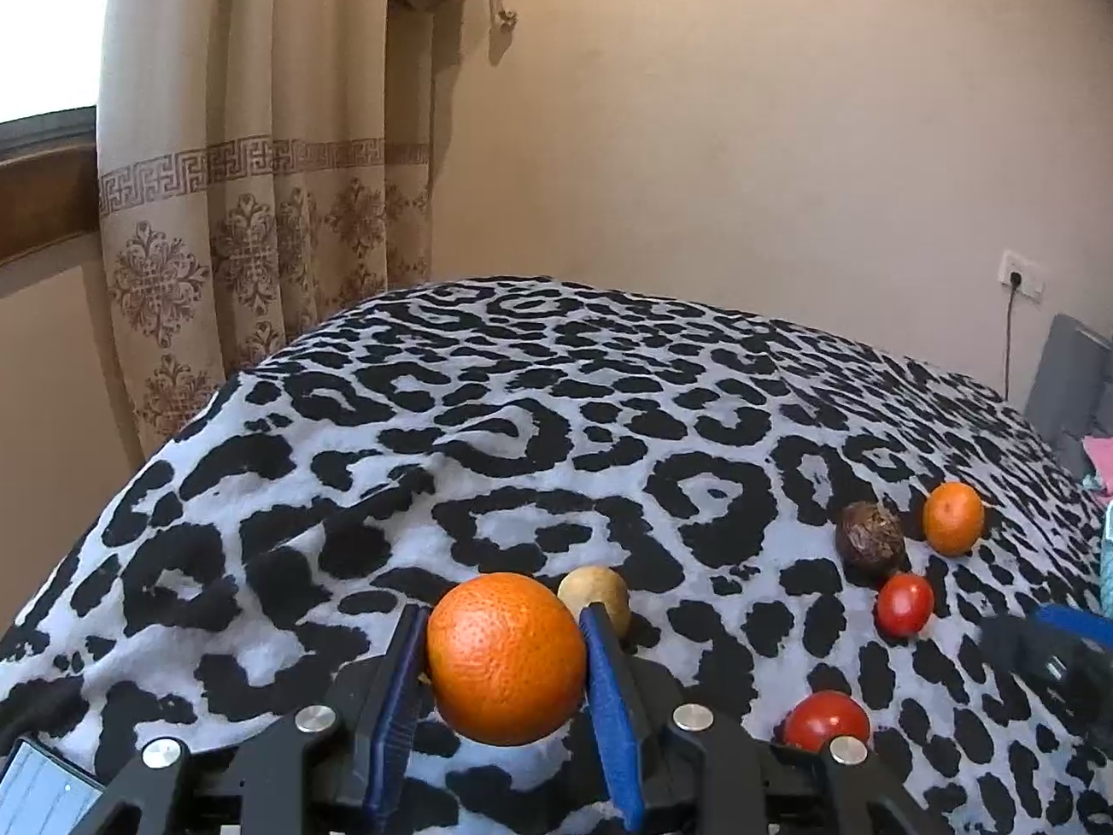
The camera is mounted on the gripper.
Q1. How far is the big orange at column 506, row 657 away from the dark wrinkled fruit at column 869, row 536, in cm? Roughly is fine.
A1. 20

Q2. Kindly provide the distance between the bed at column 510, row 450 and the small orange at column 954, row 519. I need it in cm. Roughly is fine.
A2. 24

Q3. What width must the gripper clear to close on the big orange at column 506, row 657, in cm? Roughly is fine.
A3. 3

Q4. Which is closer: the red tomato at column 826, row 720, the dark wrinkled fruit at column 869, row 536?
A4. red tomato

